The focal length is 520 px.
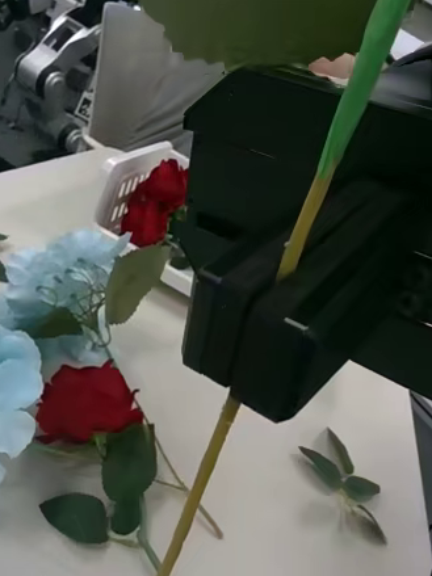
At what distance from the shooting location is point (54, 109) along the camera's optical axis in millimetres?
2280

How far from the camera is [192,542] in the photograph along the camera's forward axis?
1.324 ft

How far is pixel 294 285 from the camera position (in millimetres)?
87

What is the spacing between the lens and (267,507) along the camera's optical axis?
474mm

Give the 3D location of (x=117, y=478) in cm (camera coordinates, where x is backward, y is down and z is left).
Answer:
(-38.6, 14.8, 7.6)

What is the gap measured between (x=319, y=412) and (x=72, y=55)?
6.568ft

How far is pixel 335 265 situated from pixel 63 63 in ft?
7.67

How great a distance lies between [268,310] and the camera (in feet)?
0.27

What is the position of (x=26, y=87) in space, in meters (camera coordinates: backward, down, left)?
(-2.139, -0.822, 0.775)

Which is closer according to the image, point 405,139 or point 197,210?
point 405,139

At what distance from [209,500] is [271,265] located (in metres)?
0.41

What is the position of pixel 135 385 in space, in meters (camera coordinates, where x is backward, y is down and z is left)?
(-0.530, 0.102, 0.084)

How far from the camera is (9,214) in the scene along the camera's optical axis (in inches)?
27.38

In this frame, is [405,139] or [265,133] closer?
[405,139]

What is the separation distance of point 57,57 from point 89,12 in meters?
0.29

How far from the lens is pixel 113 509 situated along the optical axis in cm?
39.0

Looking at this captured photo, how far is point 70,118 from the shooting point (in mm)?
2389

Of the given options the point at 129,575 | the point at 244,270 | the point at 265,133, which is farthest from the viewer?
the point at 129,575

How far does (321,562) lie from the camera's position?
17.61 inches

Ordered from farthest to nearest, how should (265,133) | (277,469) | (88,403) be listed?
(277,469) > (88,403) > (265,133)

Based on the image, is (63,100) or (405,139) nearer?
(405,139)

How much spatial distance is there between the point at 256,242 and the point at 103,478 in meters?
0.34

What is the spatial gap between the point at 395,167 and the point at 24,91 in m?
2.37
